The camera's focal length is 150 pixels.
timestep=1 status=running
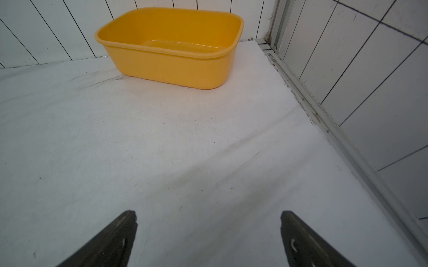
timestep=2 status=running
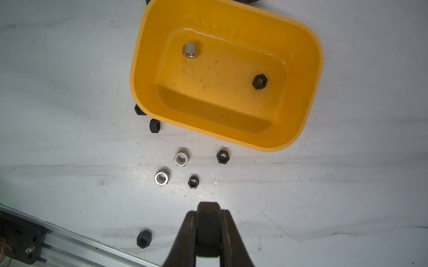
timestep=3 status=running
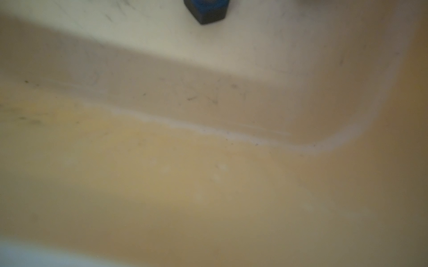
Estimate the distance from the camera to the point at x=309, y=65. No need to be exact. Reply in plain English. From where the picture was taken, the point at x=309, y=65 is about 76 mm away.
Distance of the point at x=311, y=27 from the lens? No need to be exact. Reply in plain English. The camera sees the point at x=311, y=27 at a depth of 72 mm.
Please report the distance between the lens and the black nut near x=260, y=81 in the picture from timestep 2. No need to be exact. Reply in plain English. The camera sees the black nut near x=260, y=81 in the picture from timestep 2 at a depth of 256 mm.
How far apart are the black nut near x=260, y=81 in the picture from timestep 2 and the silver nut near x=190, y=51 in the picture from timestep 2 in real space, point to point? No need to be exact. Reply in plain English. Straight-line distance, the black nut near x=260, y=81 in the picture from timestep 2 to the silver nut near x=190, y=51 in the picture from timestep 2: 125 mm.
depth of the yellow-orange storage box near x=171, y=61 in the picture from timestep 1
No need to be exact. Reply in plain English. The distance between the lens and the yellow-orange storage box near x=171, y=61 in the picture from timestep 1 is 228 mm.
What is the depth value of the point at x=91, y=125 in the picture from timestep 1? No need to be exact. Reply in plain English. From the lens, the point at x=91, y=125 in the picture from timestep 1 is about 223 mm away.
